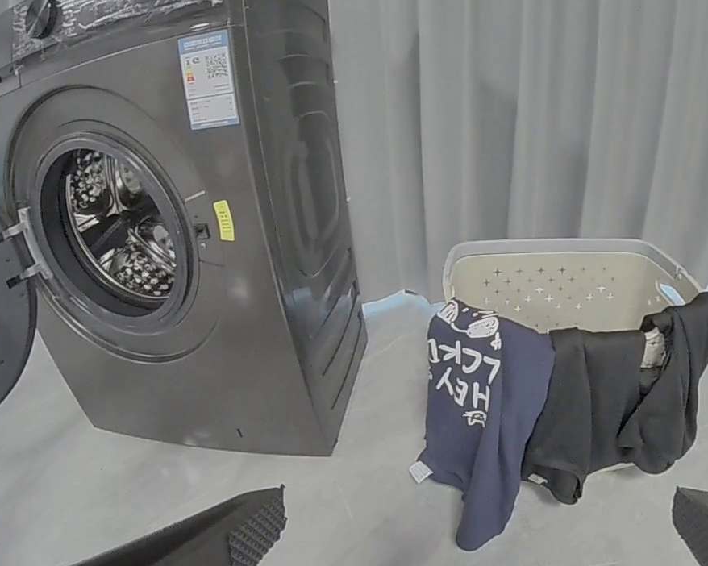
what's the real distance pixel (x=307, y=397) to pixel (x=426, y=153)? Close to 621 millimetres.
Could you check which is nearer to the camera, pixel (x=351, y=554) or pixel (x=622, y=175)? Closer: pixel (x=351, y=554)
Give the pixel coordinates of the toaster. I don't see a toaster.
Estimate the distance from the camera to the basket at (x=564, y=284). That's 706 millimetres.
